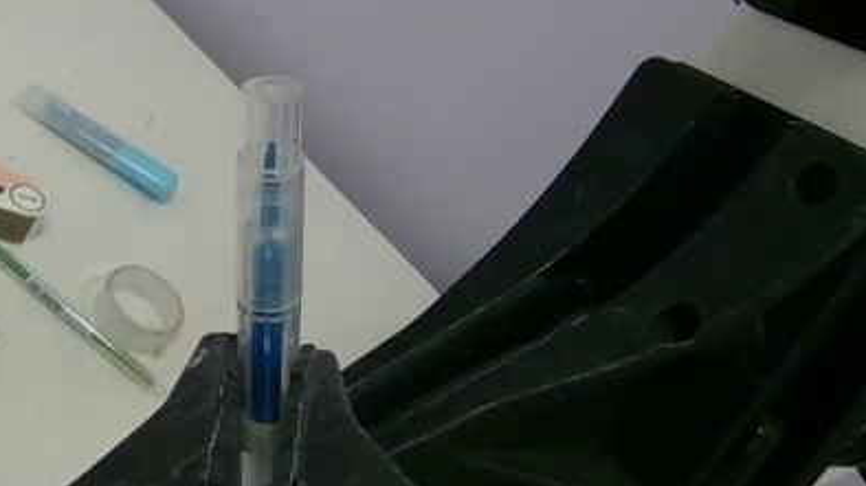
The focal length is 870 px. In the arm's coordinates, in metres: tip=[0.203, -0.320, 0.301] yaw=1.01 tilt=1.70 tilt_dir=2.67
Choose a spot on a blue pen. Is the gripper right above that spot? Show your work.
Blue pen: pixel (271, 306)
Spot straight below the gripper: below the image
Offset right in the image ≈ -0.011 m
Offset up in the image ≈ -0.007 m, after correcting for the viewing angle (in raw pixels, the point is above the landing spot)
Image right, in the arm's axes = (cos(yaw), sin(yaw)) = (cos(1.01), sin(1.01)) = (0.532, 0.847)
Image up, in the arm's axes = (-sin(yaw), cos(yaw)) = (-0.847, 0.532)
Move = offset right × image right + offset up × image up = -0.011 × (0.532, 0.847) + (-0.007) × (-0.847, 0.532) = (0.000, -0.013) m
New position = tip + move = (0.203, -0.320) + (0.000, -0.013) = (0.203, -0.333) m
Distance to move = √(0.000² + (-0.013)²) = 0.013 m
Lined up (within 0.02 m)? 0.013 < 0.02, so yes
